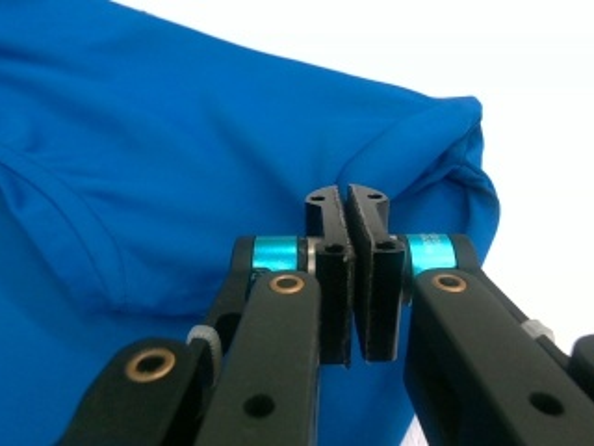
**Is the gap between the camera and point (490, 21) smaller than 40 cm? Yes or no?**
Yes

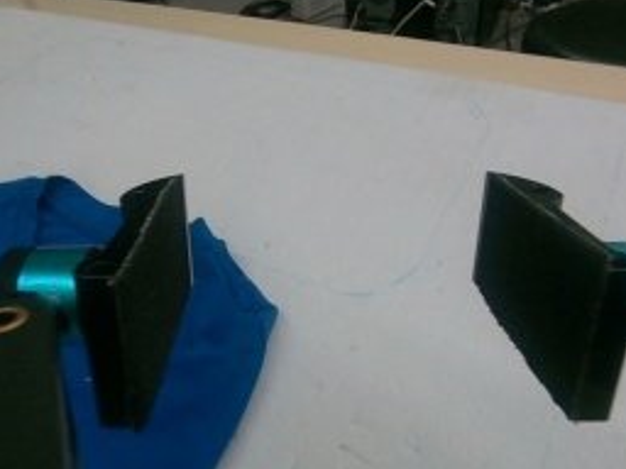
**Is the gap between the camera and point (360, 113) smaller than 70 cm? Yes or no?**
Yes

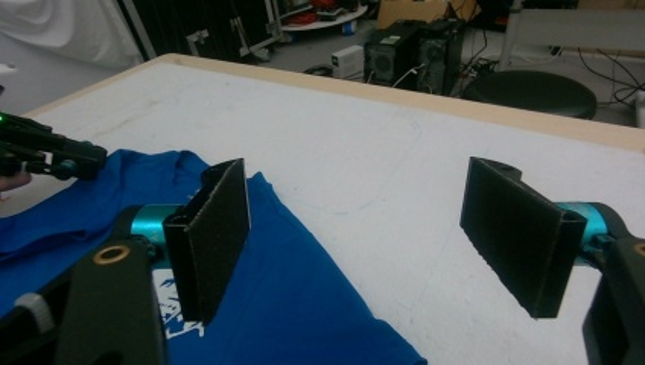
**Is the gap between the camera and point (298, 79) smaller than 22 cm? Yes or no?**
No

